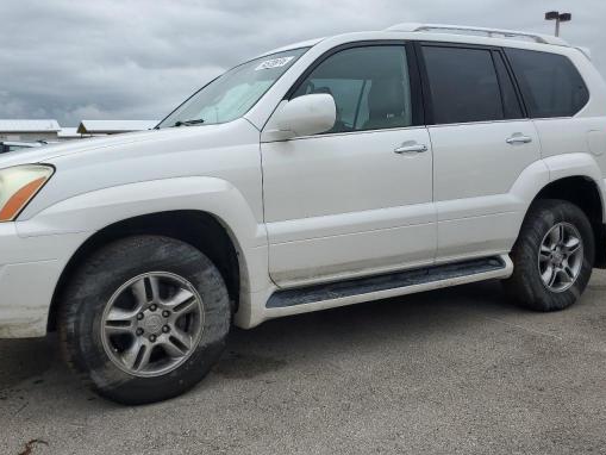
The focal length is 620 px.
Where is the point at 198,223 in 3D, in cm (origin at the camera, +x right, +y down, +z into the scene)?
(-55, -2, 319)

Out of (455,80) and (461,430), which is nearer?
(461,430)

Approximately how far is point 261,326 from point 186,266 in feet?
4.48

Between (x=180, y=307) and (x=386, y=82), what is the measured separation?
6.10ft

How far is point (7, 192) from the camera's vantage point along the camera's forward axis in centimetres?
268

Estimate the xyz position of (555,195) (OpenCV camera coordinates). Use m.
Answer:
(1.83, -0.23, 4.56)

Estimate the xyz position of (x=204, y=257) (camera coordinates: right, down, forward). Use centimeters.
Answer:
(-49, 15, 305)

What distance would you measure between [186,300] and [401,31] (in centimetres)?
216

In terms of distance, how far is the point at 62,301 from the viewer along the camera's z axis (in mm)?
2773

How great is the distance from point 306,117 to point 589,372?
6.69 feet

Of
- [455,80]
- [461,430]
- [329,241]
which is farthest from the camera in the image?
[455,80]

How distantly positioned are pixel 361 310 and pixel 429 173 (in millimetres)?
1335

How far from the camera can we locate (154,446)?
8.38 feet

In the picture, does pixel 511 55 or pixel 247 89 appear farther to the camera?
pixel 511 55

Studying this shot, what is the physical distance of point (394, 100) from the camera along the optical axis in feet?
12.3

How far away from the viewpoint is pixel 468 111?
3990mm

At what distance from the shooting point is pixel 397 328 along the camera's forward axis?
4157 millimetres

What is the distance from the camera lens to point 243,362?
11.6 ft

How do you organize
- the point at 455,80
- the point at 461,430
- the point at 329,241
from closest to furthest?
the point at 461,430
the point at 329,241
the point at 455,80

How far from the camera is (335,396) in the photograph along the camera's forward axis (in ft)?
10.0

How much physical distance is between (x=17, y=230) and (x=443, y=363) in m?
2.34

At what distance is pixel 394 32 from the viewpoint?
386 centimetres

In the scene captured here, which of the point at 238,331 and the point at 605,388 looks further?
the point at 238,331
